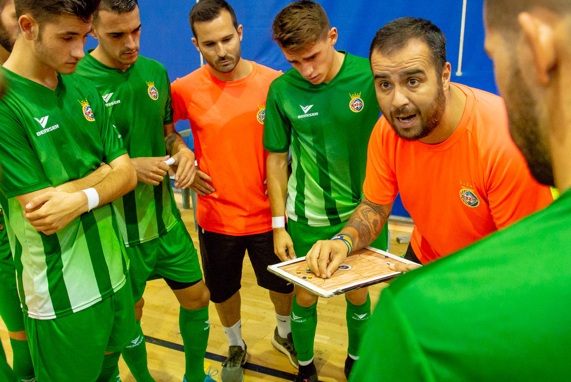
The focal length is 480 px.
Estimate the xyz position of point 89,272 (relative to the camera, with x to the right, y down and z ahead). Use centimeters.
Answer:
(-81, 34, 199)

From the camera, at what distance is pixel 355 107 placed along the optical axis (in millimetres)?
2710

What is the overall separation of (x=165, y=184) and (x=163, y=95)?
1.76 feet

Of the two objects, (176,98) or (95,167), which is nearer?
(95,167)

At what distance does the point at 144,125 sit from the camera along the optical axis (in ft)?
8.99

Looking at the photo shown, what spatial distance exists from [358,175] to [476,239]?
35.2 inches

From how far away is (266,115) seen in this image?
2842 millimetres

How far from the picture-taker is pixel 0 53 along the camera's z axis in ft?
7.45

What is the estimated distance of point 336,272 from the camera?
6.72ft

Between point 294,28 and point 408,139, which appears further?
point 294,28

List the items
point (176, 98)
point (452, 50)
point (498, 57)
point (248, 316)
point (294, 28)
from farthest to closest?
point (452, 50), point (248, 316), point (176, 98), point (294, 28), point (498, 57)

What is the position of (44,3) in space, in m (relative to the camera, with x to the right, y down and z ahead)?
(-0.93, -0.72, 1.84)

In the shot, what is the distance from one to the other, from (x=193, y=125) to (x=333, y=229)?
1090 mm

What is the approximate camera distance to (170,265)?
2.77 m

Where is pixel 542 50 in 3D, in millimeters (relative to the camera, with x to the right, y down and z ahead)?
(338, -184, 621)

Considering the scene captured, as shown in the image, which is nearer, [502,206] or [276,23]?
[502,206]

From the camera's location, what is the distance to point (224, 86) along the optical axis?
2939mm

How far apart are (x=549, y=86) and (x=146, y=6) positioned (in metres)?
6.08

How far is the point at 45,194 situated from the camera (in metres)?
1.78

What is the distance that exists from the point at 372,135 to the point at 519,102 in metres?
1.66

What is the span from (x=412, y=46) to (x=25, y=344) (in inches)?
95.5

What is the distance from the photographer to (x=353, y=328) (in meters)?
3.01

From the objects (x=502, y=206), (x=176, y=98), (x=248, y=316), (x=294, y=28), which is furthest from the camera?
(x=248, y=316)
